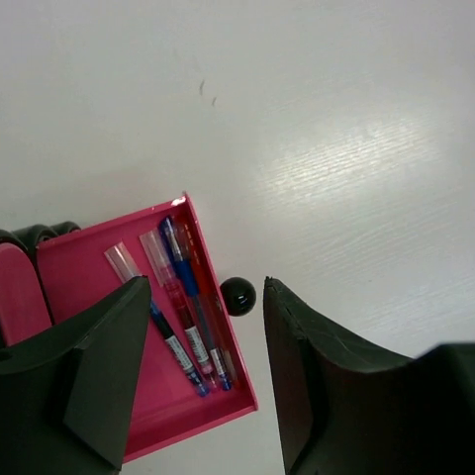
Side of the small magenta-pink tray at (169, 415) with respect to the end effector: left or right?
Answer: left
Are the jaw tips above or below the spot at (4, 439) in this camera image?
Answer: above
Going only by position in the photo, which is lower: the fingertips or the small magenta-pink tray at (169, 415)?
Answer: the small magenta-pink tray at (169, 415)
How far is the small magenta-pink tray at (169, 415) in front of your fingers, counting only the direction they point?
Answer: 8 mm
